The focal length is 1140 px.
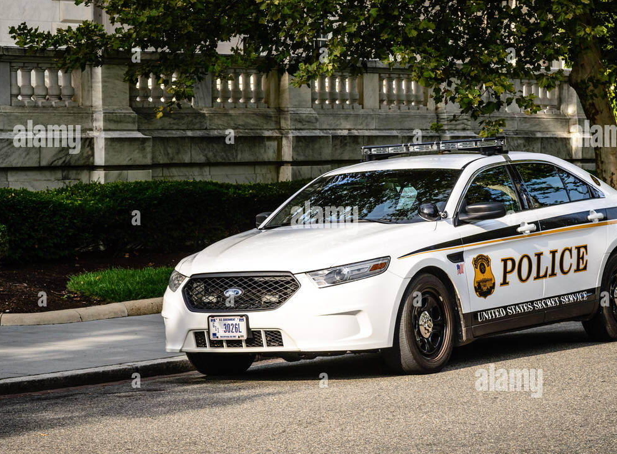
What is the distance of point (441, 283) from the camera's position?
9315 mm

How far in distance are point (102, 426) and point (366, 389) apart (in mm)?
2138

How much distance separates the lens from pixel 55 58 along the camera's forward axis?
17.8 meters

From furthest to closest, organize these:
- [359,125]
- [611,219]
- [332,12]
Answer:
[359,125]
[332,12]
[611,219]

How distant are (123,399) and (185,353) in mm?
937

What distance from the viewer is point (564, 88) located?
26.1m

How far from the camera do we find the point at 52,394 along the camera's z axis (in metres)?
9.13

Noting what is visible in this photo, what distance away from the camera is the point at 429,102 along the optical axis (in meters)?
23.5

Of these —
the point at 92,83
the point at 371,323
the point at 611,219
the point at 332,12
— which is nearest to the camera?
the point at 371,323

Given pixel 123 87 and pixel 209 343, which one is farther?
pixel 123 87

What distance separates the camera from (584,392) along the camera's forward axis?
8.38m

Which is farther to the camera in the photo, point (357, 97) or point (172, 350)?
point (357, 97)

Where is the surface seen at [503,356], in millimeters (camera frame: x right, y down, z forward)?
(1802, 1192, 10448)

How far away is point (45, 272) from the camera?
48.2 ft

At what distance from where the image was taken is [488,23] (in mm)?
14596

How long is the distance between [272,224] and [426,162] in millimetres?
1533

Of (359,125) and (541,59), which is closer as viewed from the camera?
(541,59)

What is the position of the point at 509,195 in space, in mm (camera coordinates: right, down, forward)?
(1837, -288, 10349)

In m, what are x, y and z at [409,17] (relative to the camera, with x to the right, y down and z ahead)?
(1.19, -2.47, 13.44)

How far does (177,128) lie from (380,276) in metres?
11.0

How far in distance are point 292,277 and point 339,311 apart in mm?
465

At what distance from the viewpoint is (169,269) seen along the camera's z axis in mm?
15035

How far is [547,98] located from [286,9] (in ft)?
46.2
